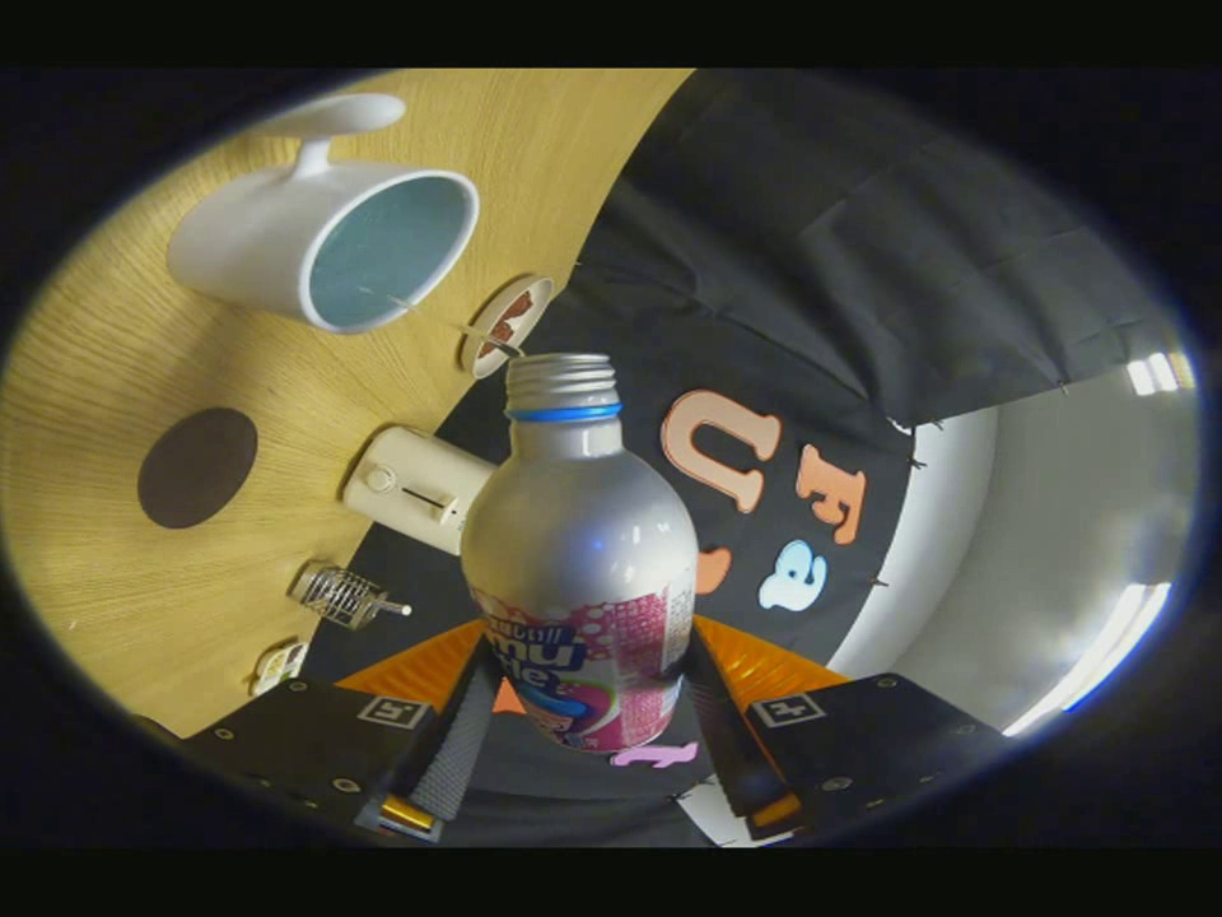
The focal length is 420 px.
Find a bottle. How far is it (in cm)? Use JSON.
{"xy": [578, 533], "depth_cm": 9.4}
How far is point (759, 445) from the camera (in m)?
0.910
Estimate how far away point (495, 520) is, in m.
0.101
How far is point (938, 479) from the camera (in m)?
1.231
